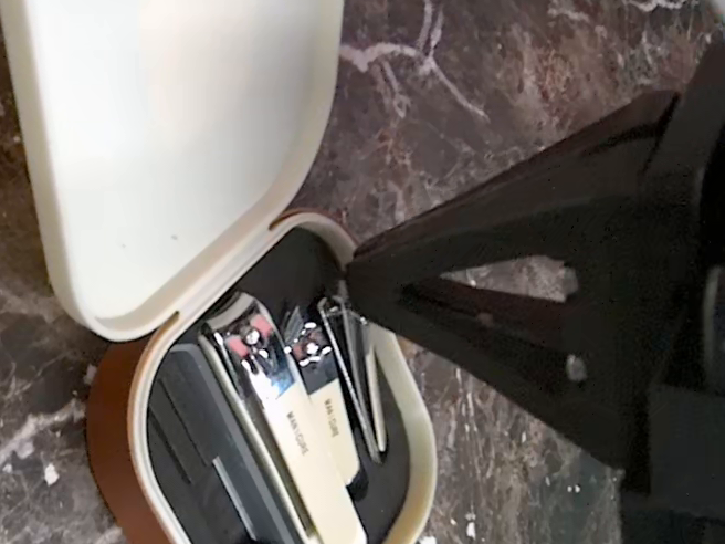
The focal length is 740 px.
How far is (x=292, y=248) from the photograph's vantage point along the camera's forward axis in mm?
213

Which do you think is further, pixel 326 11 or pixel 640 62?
pixel 640 62

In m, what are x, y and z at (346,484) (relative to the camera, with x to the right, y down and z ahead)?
(-0.005, 0.059, 0.225)

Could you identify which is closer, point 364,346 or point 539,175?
point 539,175

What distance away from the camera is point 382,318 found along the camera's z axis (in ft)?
0.707

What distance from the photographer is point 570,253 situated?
16.9 cm

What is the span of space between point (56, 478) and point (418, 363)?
162 mm

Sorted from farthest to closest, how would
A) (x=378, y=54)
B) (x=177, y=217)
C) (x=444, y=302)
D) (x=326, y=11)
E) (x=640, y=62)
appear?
(x=640, y=62)
(x=378, y=54)
(x=444, y=302)
(x=326, y=11)
(x=177, y=217)

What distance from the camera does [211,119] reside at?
15.6 centimetres

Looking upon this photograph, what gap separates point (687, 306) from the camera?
16.0cm

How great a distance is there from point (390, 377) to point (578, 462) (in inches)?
6.93

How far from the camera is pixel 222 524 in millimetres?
185

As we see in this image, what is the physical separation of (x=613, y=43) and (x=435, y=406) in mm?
267

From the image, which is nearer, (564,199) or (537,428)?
(564,199)

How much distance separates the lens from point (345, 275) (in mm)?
213

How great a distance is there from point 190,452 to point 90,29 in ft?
0.331

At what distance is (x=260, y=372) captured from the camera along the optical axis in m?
0.197

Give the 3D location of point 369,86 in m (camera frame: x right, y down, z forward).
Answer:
(-0.001, -0.061, 0.294)

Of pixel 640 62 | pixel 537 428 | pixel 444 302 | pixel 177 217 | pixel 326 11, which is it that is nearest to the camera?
pixel 177 217

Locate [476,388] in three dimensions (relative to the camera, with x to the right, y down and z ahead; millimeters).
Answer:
(42, 46, 328)

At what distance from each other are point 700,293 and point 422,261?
0.059m

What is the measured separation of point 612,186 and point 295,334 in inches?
3.27

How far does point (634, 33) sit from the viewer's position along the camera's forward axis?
519 mm
